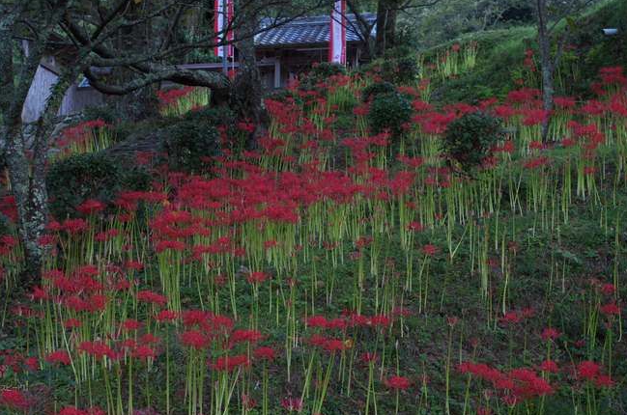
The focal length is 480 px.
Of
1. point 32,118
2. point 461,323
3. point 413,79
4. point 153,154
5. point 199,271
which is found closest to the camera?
point 461,323

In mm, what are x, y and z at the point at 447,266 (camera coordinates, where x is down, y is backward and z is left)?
(639, -5220, -1442)

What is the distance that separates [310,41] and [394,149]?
11627mm

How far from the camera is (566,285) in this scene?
15.7 feet

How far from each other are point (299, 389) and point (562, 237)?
12.3ft

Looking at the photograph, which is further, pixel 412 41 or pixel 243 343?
pixel 412 41

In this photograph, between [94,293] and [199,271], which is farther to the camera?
[199,271]

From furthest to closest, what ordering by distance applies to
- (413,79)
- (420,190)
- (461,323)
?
1. (413,79)
2. (420,190)
3. (461,323)

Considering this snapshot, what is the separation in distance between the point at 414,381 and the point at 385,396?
0.89 feet

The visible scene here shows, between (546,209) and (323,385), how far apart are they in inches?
156

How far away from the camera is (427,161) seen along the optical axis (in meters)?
8.47

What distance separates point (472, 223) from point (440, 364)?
2.32m

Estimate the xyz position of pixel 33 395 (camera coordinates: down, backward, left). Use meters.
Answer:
(1.16, -2.97, 1.73)

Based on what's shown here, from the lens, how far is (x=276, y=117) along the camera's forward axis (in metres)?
9.07

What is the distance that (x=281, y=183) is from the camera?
633cm

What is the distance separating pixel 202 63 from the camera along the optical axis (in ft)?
63.3

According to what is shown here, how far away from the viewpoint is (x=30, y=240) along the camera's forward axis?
4.73m

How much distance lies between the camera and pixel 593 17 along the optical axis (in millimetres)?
11235

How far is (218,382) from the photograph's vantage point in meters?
2.83

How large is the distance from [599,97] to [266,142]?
6.55 m

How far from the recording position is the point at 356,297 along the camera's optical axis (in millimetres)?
4497

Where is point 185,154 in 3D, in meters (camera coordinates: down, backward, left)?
(-0.85, -7.71, 2.07)

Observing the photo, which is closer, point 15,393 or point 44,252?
point 15,393
